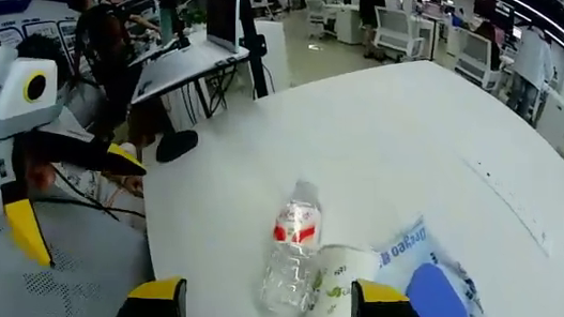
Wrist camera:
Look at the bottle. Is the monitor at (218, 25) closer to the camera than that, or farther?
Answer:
farther
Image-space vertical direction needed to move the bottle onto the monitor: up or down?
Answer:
up
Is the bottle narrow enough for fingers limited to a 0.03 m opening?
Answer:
no
